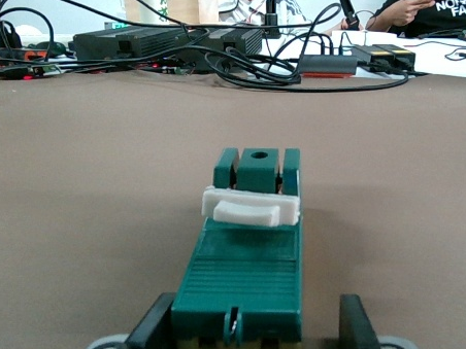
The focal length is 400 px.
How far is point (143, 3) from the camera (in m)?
0.93
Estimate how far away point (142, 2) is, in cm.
92.7
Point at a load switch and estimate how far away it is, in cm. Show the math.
Pixel: (242, 269)
Endpoints: (190, 260), (302, 260)
Apparent size = 302 - 190 = 112 px
Real size: about 4.3 cm
Depth = focal length * real size / apparent size = 400 * 4.3 / 112 = 15.4 cm
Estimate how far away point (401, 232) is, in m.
0.22
